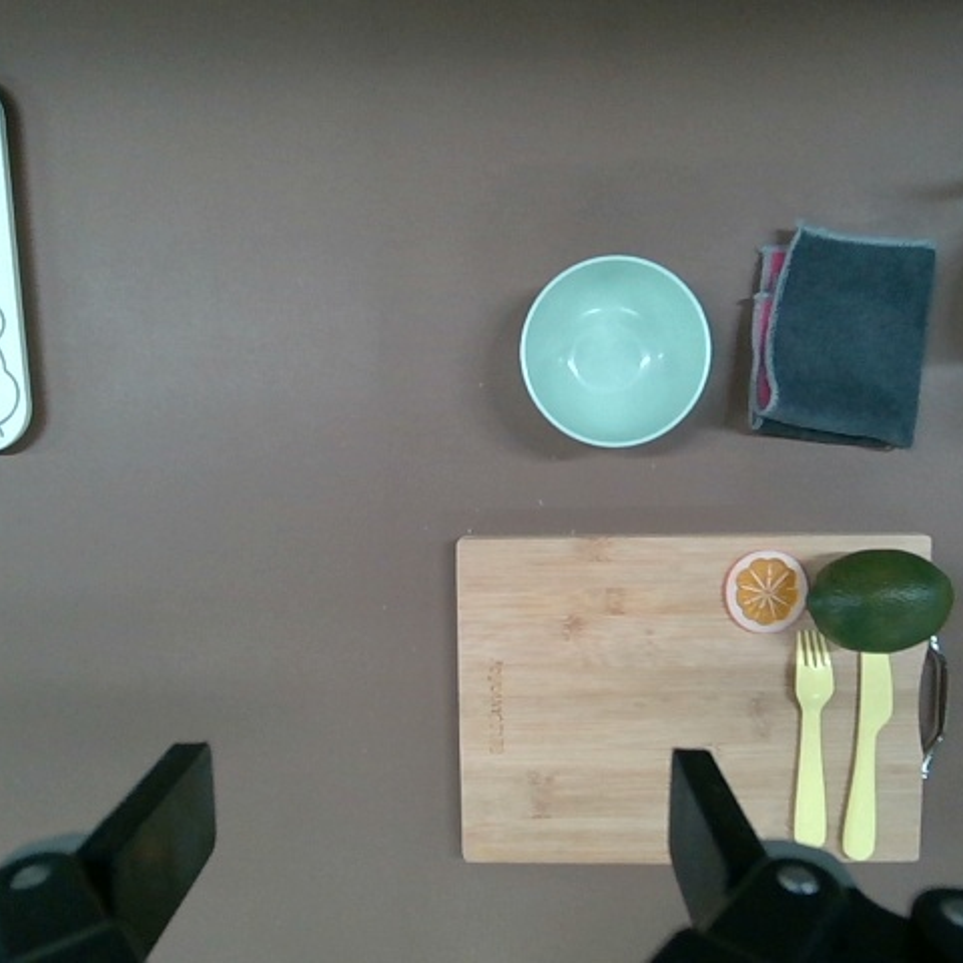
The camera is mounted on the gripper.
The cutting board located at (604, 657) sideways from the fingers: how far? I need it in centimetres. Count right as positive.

8.8

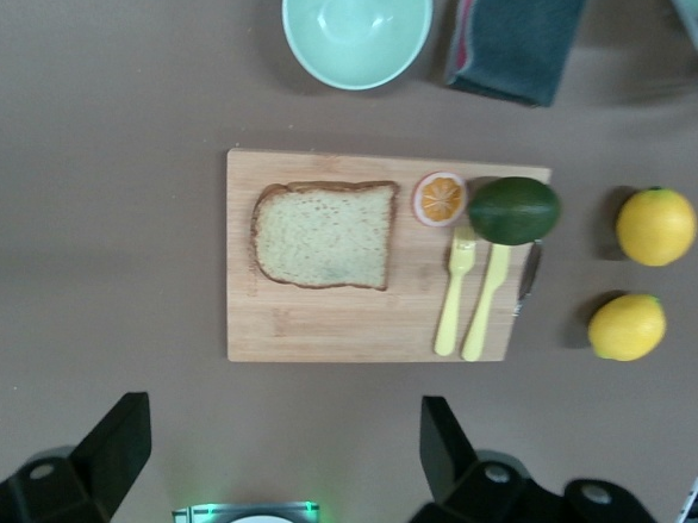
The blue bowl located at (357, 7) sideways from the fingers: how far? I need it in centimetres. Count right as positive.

4.7

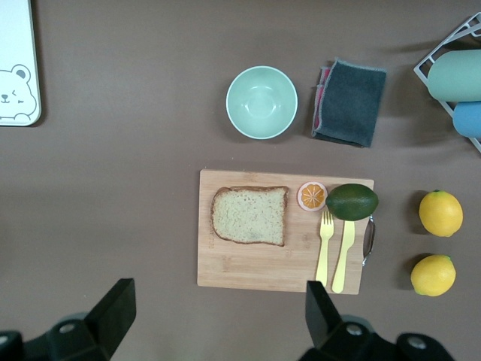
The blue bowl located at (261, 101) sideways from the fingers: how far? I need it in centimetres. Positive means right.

4.8

